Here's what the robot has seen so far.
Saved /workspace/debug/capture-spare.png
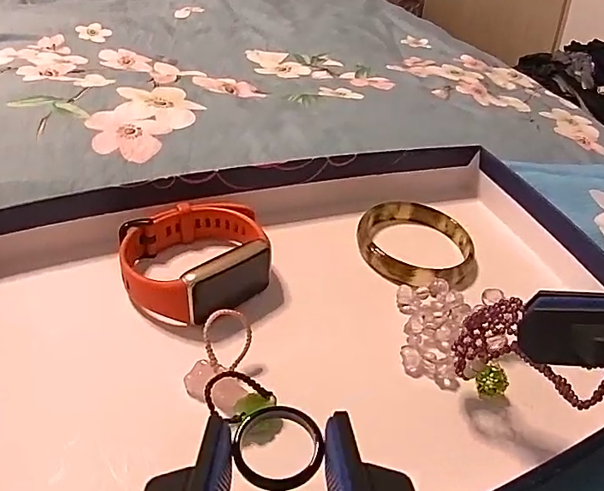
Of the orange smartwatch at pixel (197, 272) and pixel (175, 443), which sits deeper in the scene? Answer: The orange smartwatch at pixel (197, 272).
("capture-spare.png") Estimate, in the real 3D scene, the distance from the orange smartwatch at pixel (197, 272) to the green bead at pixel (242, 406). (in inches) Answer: 2.2 in.
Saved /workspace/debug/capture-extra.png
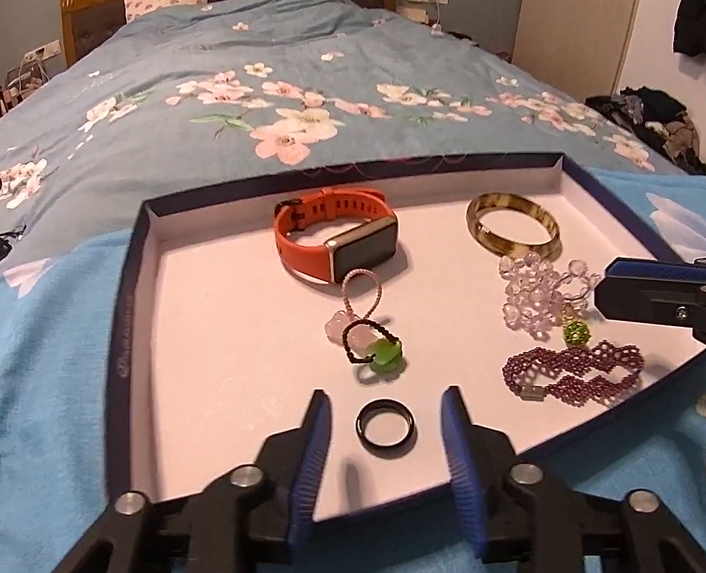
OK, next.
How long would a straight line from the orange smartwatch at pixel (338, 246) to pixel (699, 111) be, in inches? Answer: 71.2 in.
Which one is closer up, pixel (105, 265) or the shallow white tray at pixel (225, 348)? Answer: The shallow white tray at pixel (225, 348).
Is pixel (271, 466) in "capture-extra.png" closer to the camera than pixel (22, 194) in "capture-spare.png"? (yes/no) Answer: Yes.
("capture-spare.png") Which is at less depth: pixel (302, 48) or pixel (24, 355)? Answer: Pixel (24, 355).
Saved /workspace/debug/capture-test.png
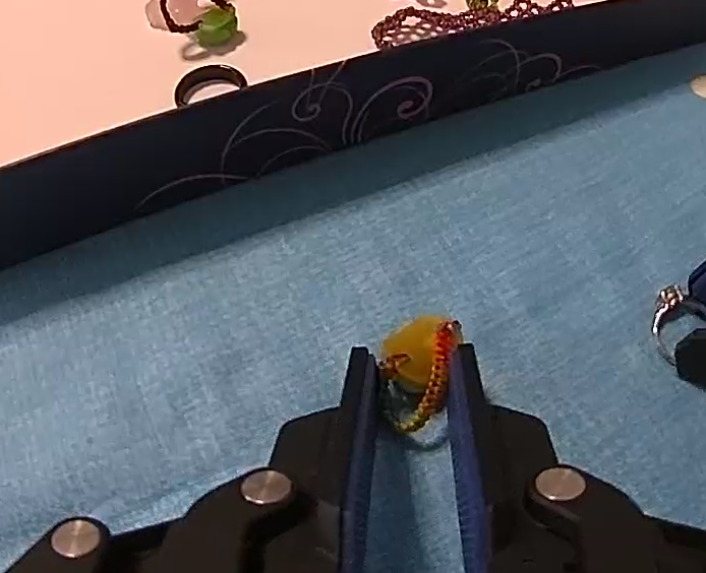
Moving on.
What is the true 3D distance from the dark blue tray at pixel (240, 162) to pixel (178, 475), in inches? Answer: 3.1 in.
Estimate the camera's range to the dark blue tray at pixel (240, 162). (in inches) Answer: 6.1 in.
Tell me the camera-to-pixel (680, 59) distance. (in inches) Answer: 8.0 in.
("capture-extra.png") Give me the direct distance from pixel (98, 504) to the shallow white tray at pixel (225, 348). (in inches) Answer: 3.6 in.
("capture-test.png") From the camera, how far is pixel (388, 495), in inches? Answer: 4.8 in.
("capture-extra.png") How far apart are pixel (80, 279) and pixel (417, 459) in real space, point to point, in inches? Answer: 8.2 in.
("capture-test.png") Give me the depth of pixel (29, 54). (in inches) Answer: 7.5 in.
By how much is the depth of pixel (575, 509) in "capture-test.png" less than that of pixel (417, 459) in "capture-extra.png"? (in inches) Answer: 2.5 in.
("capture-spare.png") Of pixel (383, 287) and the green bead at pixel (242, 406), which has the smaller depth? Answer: The green bead at pixel (242, 406).
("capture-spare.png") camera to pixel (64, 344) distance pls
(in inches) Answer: 7.7 in.
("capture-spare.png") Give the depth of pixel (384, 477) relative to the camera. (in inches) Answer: 3.7 in.
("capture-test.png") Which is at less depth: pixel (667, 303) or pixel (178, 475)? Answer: Pixel (178, 475).
